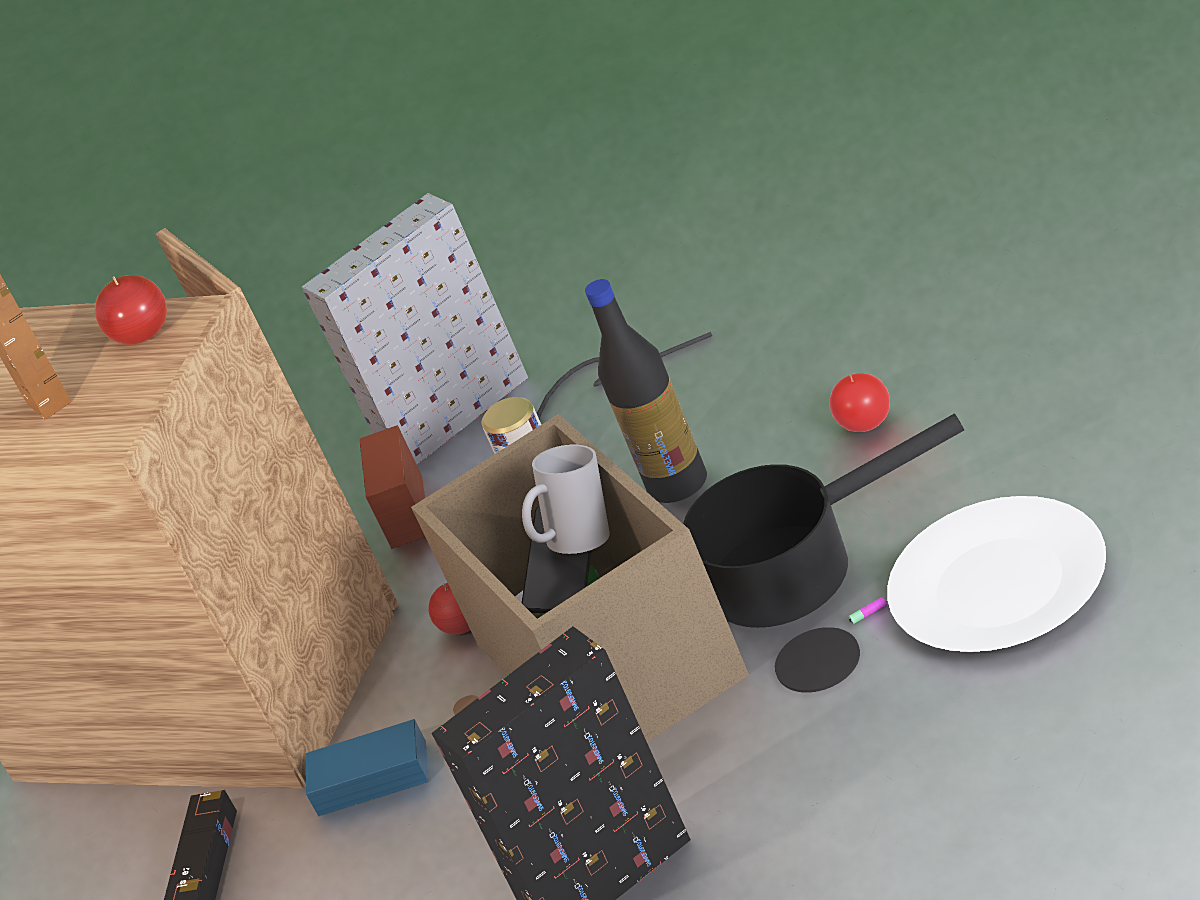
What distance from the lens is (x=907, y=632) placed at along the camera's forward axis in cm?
322.2

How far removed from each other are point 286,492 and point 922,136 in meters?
1.100

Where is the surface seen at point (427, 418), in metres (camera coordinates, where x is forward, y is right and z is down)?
(3.767, -0.218, -0.040)

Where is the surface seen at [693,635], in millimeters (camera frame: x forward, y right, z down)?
(3219, 101, 200)

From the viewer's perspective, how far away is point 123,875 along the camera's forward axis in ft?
11.046

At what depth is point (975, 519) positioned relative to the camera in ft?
10.939

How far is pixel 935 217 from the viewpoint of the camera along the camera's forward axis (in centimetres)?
382.6

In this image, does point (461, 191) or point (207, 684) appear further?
point (461, 191)

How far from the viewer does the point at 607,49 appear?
442.3 cm

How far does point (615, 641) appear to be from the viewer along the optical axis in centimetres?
317.0

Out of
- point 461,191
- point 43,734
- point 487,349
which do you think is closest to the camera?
point 43,734

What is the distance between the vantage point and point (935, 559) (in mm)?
3313

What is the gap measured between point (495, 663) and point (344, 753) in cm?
21.2

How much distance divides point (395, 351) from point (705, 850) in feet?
2.905

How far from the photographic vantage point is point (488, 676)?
11.232 feet

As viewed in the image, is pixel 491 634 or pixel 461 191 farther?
pixel 461 191

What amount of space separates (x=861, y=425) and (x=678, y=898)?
2.301ft
